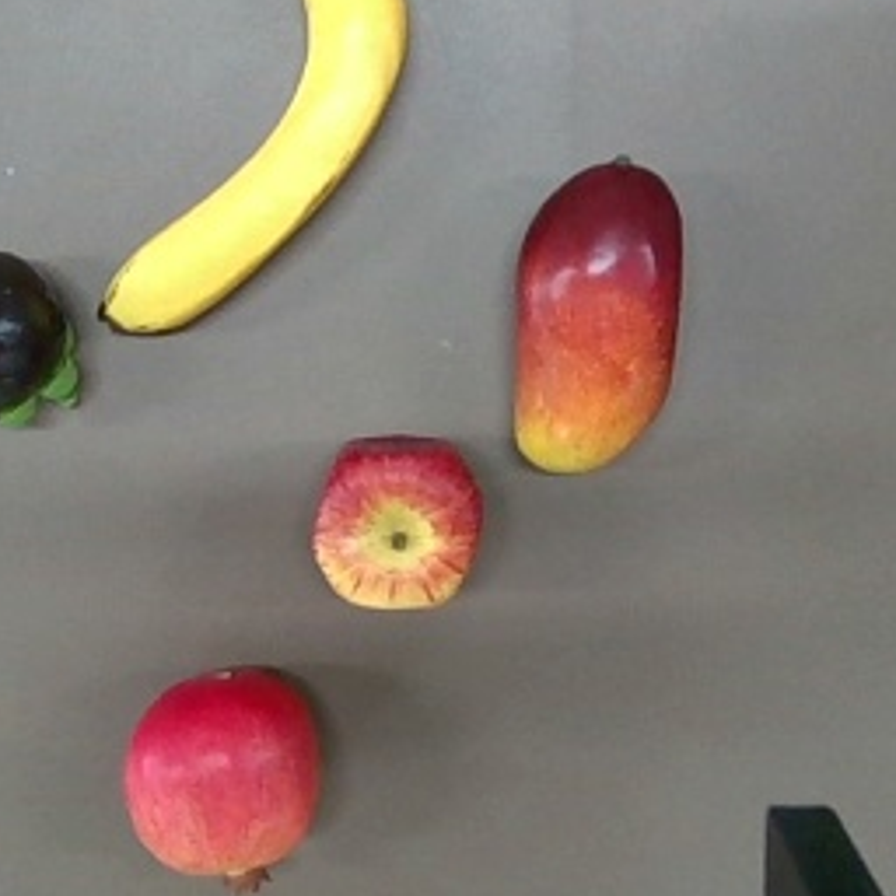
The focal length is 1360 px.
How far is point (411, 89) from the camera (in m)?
0.544
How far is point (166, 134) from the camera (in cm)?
54.5
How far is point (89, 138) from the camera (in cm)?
54.5
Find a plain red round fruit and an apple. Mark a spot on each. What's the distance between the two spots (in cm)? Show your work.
Plain red round fruit: at (225, 754), depth ≈ 51.2 cm
Apple: at (397, 516), depth ≈ 50.3 cm
Offset across the image ≈ 11.2 cm
Depth offset = 51.2 - 50.3 = 0.9 cm
Total distance = sqrt(offset across the image^2 + depth offset^2) = sqrt(11.2^2 + 0.9^2) = 11.2 cm
